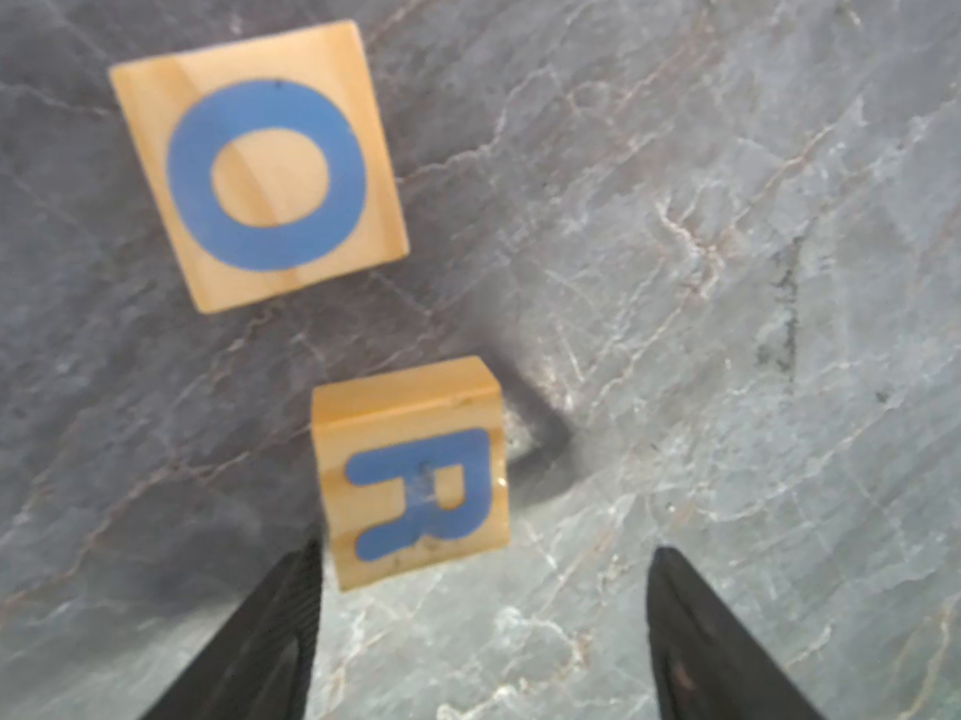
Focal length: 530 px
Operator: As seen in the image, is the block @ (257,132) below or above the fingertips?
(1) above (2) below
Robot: 1
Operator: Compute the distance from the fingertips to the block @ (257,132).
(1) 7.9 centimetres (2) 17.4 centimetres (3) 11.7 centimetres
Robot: 1
